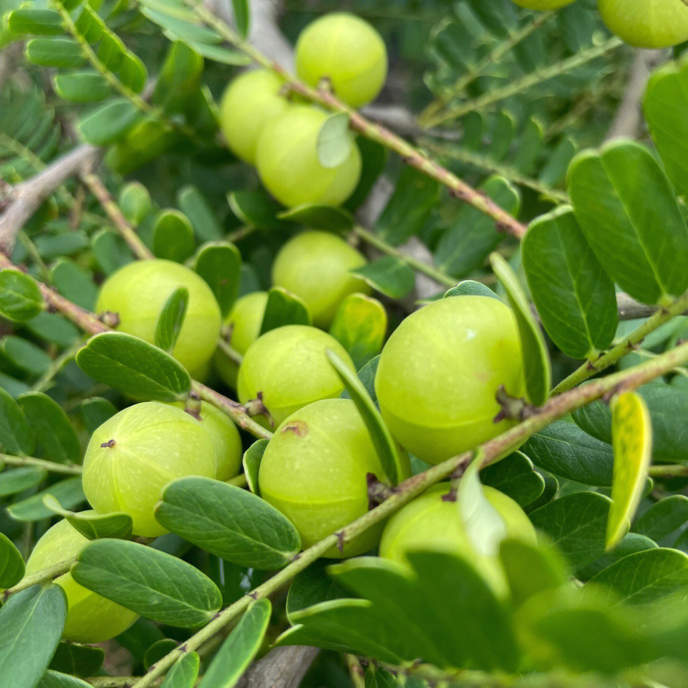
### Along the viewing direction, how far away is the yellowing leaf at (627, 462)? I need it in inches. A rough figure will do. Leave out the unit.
4

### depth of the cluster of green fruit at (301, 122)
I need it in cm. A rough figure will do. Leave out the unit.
22

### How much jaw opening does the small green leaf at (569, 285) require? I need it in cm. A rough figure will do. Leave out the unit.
1

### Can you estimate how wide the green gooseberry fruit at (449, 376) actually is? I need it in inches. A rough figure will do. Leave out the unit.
1

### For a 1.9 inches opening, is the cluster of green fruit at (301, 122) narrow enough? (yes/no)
yes

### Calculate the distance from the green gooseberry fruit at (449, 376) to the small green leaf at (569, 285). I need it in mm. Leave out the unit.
22

